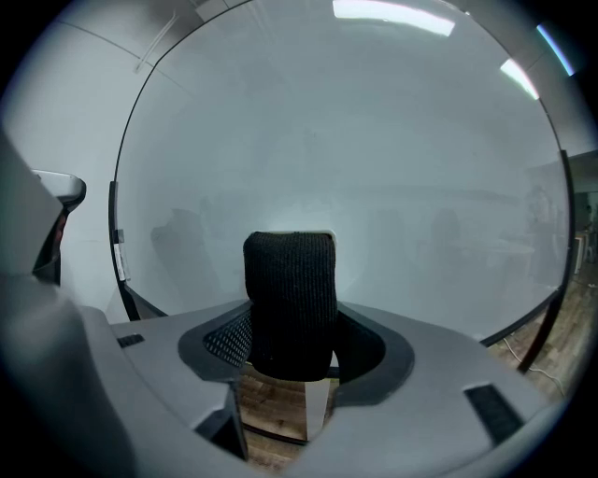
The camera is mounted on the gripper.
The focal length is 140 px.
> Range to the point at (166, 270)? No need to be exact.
about 16 cm
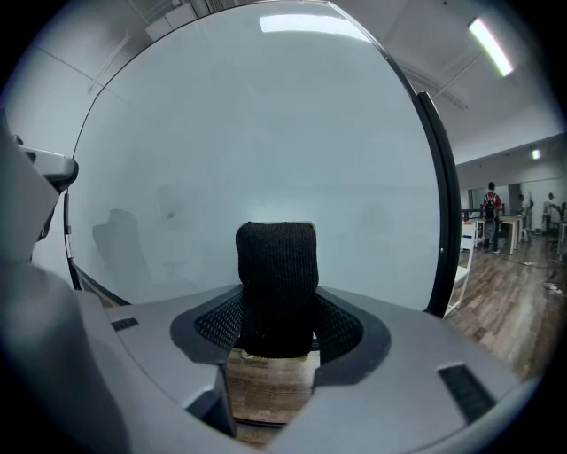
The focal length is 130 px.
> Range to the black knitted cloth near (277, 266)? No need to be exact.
about 8 cm
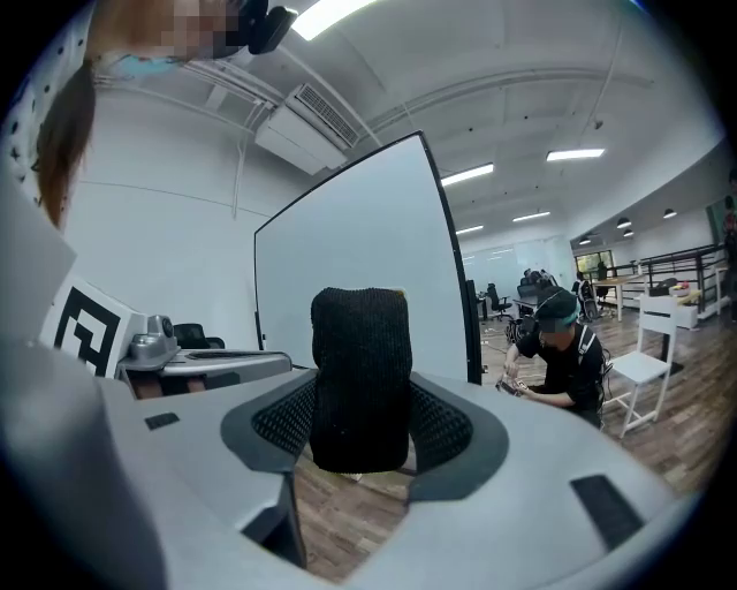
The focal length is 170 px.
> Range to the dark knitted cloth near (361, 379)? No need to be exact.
about 8 cm
